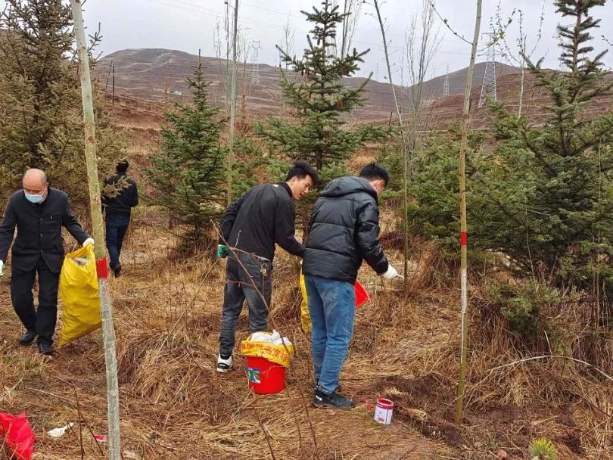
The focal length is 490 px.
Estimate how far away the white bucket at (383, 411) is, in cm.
325.2
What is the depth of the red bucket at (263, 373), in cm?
366.4
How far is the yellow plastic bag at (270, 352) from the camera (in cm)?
356.8
